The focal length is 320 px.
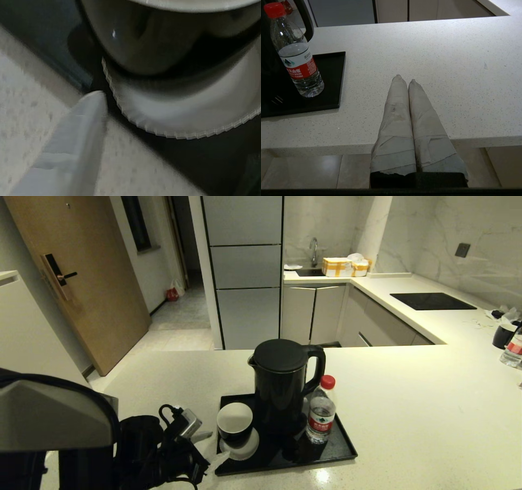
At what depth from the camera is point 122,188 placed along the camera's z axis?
0.593 ft

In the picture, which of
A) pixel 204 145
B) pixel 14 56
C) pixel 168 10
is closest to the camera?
pixel 168 10

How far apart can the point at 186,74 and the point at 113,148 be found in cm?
6.8

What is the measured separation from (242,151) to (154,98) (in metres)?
0.060

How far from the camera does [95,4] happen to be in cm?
12.0

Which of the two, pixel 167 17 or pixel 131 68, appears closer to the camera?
pixel 167 17

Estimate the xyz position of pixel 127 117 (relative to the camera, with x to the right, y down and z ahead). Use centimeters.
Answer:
(-0.2, 1.2, 18.9)

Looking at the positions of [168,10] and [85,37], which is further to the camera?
[85,37]

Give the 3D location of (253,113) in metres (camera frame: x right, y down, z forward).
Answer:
(0.068, 0.008, 0.172)

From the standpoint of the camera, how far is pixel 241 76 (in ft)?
0.632

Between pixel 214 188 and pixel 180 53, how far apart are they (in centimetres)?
8.4

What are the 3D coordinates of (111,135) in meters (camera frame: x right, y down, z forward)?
(-0.011, 0.023, 0.193)

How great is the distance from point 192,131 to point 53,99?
0.294 feet

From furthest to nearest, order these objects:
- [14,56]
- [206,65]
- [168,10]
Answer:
1. [14,56]
2. [206,65]
3. [168,10]

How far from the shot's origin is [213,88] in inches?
7.55

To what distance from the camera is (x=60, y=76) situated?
21.4 centimetres

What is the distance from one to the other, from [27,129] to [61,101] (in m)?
0.026

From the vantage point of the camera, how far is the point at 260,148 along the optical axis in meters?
0.179

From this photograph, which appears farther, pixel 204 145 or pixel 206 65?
pixel 204 145

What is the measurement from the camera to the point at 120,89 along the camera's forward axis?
0.188 m

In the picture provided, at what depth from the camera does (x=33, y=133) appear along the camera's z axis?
0.199m

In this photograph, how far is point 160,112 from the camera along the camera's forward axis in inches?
7.35

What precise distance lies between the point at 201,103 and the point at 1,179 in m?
0.123
